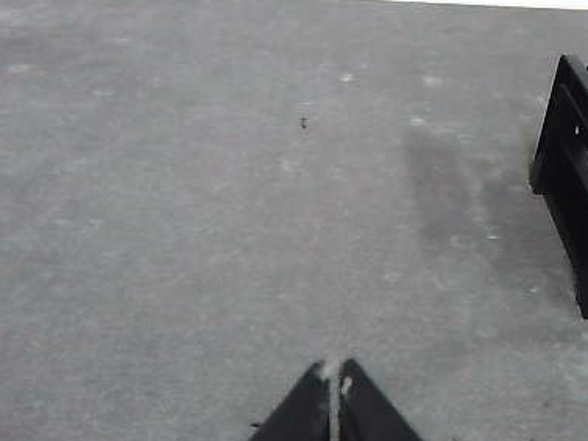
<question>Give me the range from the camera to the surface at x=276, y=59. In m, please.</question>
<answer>0.555m</answer>
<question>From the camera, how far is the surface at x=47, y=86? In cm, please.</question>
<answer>50.1cm</answer>
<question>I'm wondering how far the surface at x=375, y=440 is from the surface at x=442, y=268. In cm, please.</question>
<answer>25.3cm</answer>
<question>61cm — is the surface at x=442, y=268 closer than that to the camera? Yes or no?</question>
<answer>yes</answer>
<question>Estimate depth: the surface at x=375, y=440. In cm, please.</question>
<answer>9.2cm</answer>
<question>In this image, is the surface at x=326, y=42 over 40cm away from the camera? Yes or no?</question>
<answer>yes</answer>
